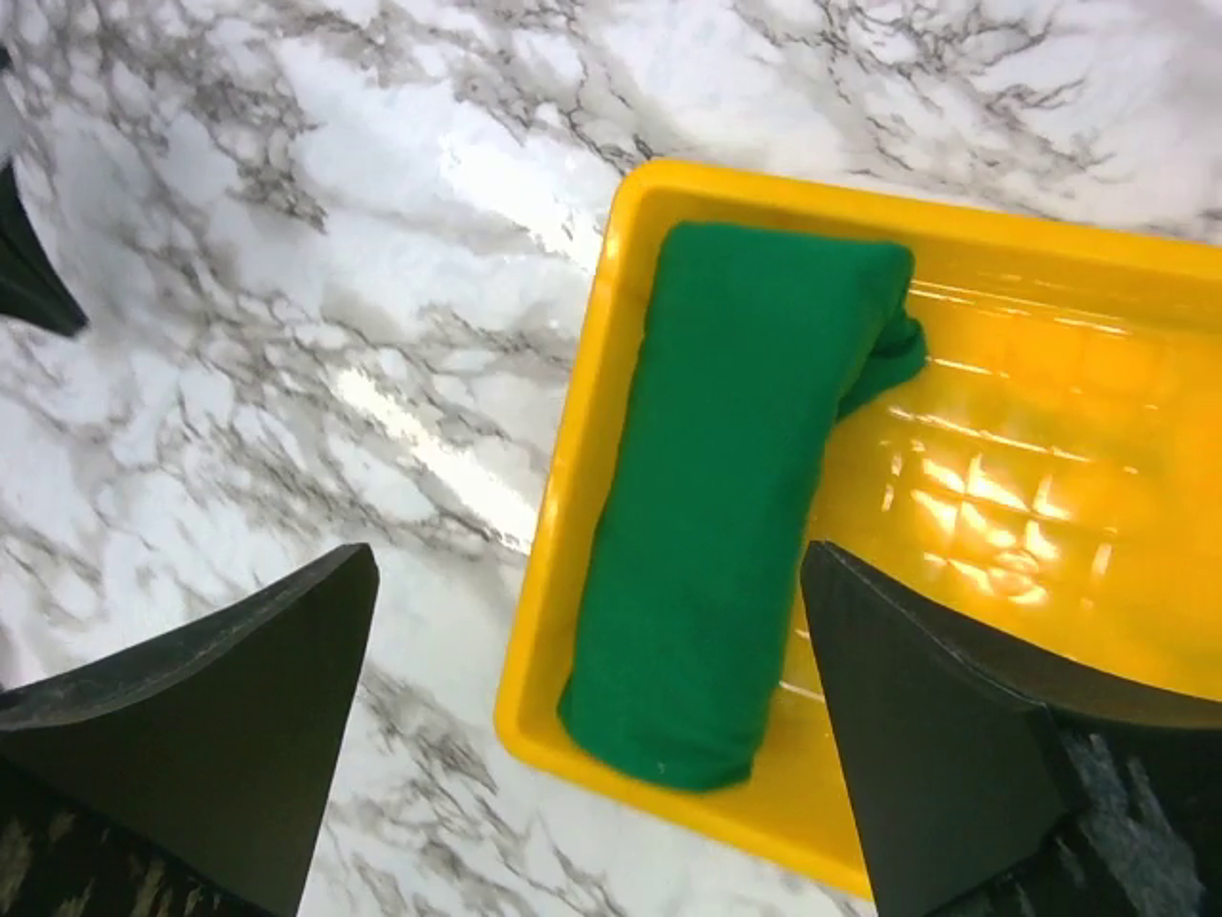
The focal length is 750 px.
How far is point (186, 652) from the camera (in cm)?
9.1
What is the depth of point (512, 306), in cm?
36.9
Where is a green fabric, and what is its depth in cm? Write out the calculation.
Position in the image: (778, 333)
Edge pixels: (681, 788), (808, 235)
Size in pixels = sqrt((808 - 681)^2 + (788 - 235)^2) = 567 px
Physical size: about 21.4 cm
Distance from the camera = focal length * physical size / size in pixels = 750 * 21.4 / 567 = 28.3 cm
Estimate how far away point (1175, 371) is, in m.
0.285
